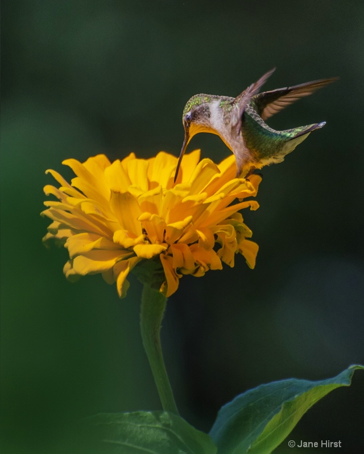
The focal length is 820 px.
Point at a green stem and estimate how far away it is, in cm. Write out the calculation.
Position in the image: (154, 343)
Opposite edges: (146, 284), (166, 410)
Apparent span = √((166 - 146)² + (410 - 284)²) = 128 px
Actual span ≈ 4.9 cm
Depth = focal length · actual span / apparent span = 820 · 4.9 / 128 = 31.4 cm
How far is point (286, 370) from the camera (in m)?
0.50
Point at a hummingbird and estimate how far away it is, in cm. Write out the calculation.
Position in the image: (249, 122)
Opposite edges: (185, 131), (325, 121)
Apparent span = √((325 - 185)² + (131 - 121)²) = 140 px
Actual span ≈ 6.3 cm
Depth = focal length · actual span / apparent span = 820 · 6.3 / 140 = 36.9 cm
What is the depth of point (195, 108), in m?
0.39
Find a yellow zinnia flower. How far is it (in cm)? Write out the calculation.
Position in the image: (151, 218)
Opposite edges: (41, 213), (258, 205)
Apparent span = √((258 - 41)² + (213 - 205)²) = 217 px
Actual span ≈ 8.1 cm
Depth = focal length · actual span / apparent span = 820 · 8.1 / 217 = 30.6 cm
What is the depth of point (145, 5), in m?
0.48
